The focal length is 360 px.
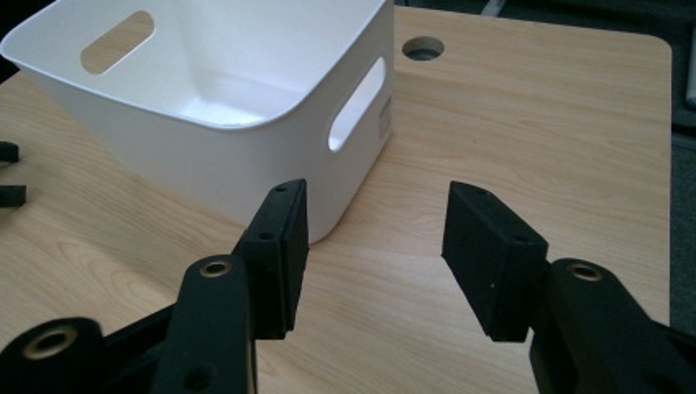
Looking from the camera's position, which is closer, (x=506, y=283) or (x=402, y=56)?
(x=506, y=283)

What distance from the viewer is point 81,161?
395 millimetres

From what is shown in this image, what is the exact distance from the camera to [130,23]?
55.3 centimetres

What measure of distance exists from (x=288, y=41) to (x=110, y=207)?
0.241m

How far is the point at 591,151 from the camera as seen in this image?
1.035 ft

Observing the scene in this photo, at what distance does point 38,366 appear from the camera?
0.050m

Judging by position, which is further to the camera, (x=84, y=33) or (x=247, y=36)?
(x=247, y=36)

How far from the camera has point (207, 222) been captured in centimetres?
32.5

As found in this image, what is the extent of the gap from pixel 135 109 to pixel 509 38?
0.406 m

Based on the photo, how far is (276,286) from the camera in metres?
0.075

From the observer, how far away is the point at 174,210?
0.337 metres

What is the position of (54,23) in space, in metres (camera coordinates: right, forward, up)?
(-0.236, 0.286, 0.140)

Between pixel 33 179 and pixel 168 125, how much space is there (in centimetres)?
31.5

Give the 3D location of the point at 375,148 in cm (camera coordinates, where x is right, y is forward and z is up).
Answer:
(2.4, 31.2, 4.2)

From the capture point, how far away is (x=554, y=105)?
0.351m

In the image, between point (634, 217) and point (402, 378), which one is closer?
point (402, 378)

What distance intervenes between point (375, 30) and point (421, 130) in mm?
149
